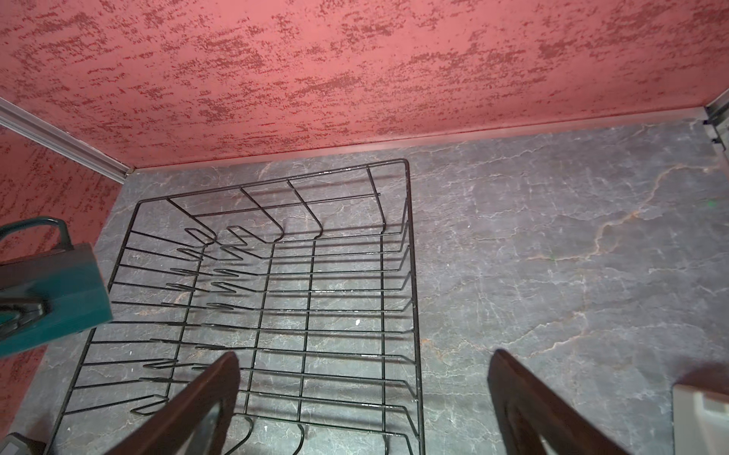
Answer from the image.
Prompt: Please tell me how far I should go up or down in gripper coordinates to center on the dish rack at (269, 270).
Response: Down: 6.7 inches

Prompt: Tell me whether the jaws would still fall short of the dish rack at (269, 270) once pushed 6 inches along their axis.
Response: Yes

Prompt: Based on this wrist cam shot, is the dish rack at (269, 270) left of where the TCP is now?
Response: Yes

